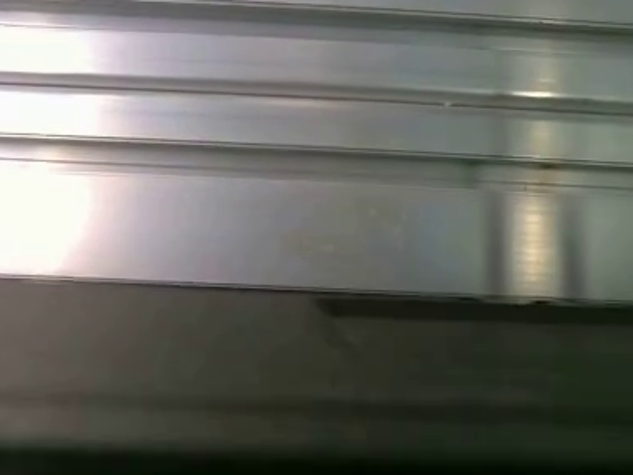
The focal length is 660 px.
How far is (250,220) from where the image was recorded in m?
0.20

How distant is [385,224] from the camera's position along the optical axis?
201mm

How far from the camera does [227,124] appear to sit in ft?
0.65

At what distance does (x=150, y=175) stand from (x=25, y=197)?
0.04 metres

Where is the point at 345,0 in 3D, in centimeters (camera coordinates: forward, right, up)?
(19.7, 0.8, 6.8)

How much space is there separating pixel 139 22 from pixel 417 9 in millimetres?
81

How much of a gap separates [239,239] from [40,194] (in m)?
0.06

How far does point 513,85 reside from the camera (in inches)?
7.84

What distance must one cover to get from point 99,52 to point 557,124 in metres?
0.14

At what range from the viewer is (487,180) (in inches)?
7.94

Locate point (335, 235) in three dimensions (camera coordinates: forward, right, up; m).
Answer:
(0.200, 0.006, 0.000)

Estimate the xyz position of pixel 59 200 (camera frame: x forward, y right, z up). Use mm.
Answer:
(197, -77, 11)

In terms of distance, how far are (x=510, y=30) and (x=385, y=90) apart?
0.133 ft

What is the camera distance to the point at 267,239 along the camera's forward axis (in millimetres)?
199

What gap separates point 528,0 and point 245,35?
83mm

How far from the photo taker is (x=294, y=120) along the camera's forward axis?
198mm

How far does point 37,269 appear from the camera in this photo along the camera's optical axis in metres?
0.20

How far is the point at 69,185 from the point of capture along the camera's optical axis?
0.20 metres
